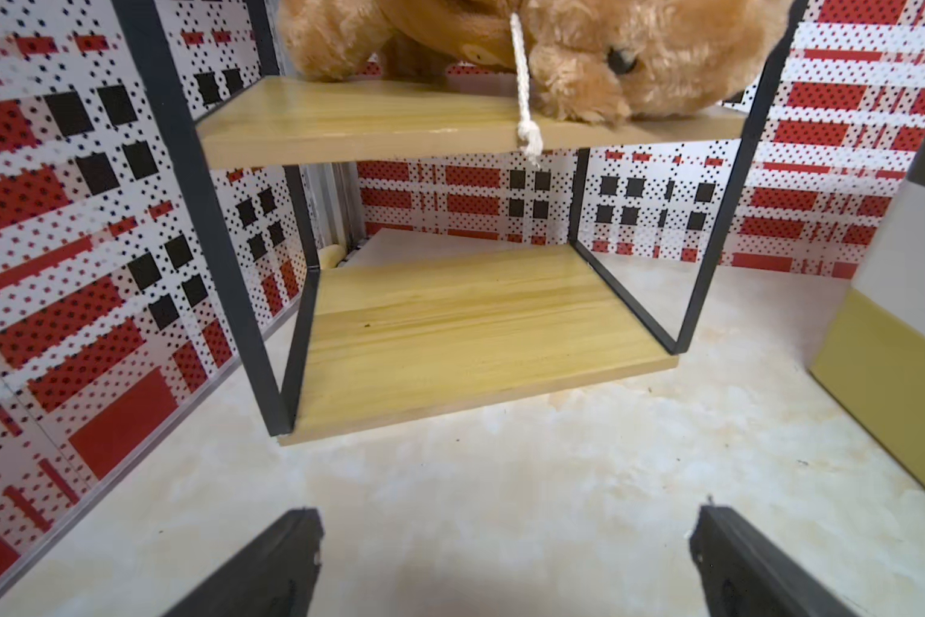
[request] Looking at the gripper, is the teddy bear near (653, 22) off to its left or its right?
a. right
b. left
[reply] a
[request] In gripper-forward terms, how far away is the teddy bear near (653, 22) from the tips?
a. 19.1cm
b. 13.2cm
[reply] b
